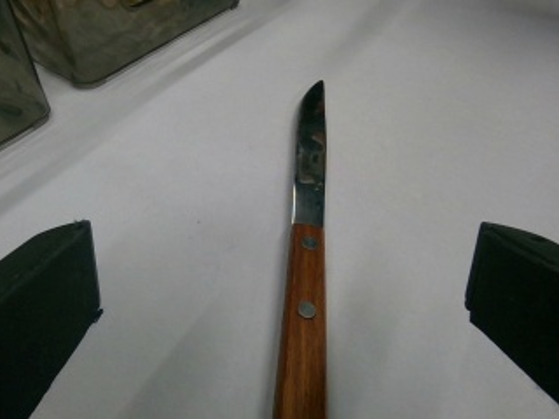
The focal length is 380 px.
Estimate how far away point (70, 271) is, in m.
0.073
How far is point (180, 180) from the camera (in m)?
0.171
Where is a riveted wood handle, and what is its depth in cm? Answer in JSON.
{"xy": [301, 402], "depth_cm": 10.5}
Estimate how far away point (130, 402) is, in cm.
11.4
